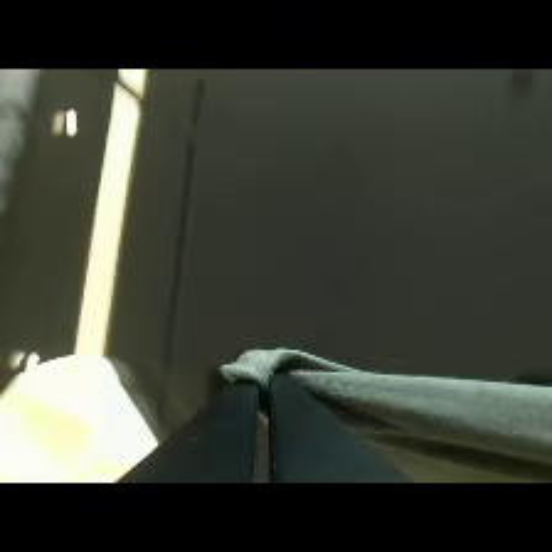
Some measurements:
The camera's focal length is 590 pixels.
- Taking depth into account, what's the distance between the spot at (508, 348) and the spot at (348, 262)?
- 131 mm
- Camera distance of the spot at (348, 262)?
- 459 mm
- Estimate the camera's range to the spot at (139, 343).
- 537 mm
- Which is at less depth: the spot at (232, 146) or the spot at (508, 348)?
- The spot at (508, 348)
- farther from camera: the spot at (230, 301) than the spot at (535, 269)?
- Yes
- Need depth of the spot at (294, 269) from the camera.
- 480 mm
